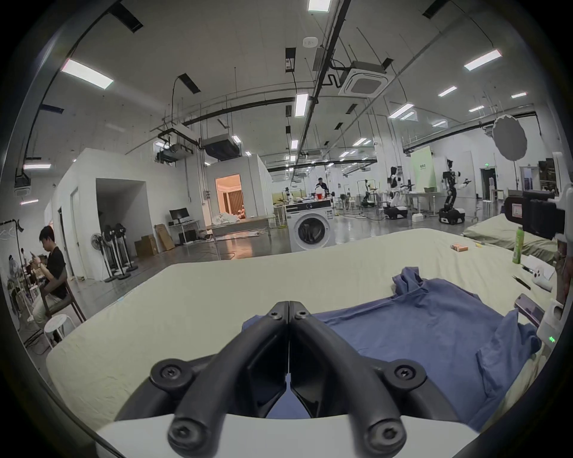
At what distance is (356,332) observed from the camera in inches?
13.09

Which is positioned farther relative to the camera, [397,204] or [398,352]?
[397,204]

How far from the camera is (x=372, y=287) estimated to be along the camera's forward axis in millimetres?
499

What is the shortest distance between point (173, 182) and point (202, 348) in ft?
22.208

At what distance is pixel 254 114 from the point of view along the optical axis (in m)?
6.476

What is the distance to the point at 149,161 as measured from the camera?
13.244 ft

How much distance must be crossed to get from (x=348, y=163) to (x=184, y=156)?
7294mm

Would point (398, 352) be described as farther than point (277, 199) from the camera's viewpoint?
No

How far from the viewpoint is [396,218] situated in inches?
168.63

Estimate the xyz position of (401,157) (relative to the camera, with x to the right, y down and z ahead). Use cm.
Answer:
(481.9, -301.9, 567.6)

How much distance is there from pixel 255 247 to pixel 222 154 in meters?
4.312

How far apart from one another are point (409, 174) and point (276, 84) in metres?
6.282

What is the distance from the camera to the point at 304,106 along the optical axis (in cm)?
370.4

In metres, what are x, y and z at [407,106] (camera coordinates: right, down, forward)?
(3.528, -3.600, 3.211)

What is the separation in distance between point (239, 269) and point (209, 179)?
686.8 cm

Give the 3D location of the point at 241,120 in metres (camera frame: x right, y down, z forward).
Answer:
(-2.145, -5.109, 6.705)

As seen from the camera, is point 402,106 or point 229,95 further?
point 229,95

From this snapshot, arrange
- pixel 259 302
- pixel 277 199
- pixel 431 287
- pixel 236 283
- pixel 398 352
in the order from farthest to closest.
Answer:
pixel 277 199 > pixel 236 283 > pixel 259 302 > pixel 431 287 > pixel 398 352

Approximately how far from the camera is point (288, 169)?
25.935ft

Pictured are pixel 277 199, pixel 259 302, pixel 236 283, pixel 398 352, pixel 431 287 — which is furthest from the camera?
pixel 277 199

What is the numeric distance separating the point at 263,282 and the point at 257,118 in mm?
8285

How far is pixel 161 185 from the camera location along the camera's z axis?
4661mm

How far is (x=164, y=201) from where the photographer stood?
4.774 meters
